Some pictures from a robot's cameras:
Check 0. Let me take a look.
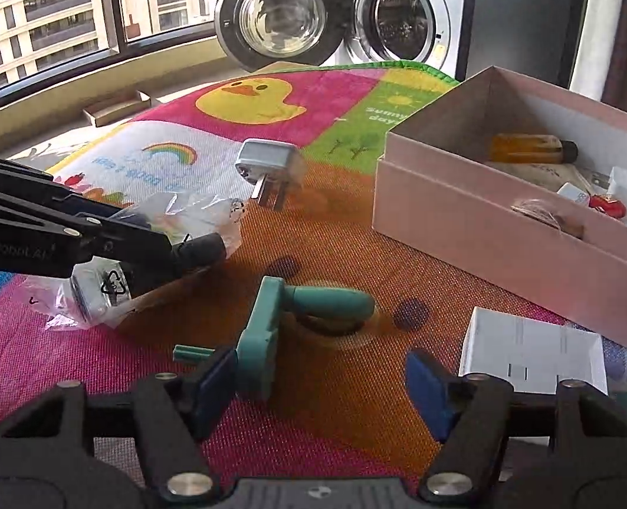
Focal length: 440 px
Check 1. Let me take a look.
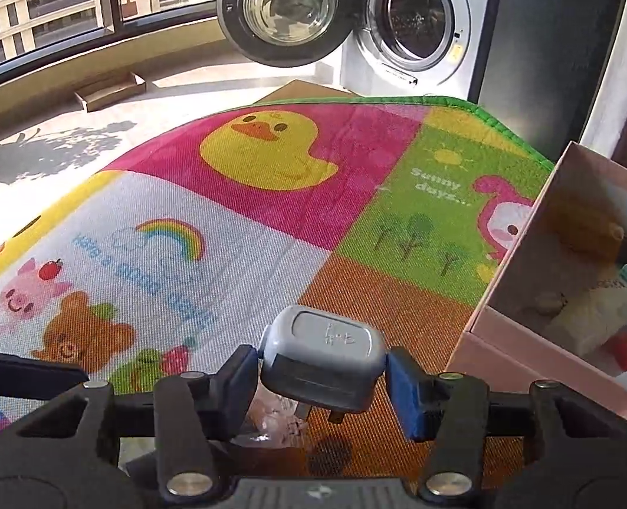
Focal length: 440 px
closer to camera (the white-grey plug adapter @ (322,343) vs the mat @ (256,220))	The white-grey plug adapter.
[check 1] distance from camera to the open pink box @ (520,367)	0.165 m.
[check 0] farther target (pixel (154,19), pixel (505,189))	Pixel (154,19).
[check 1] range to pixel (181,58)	1.914 m.
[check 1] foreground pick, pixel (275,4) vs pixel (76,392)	Pixel (76,392).
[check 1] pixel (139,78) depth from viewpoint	1.716 m.
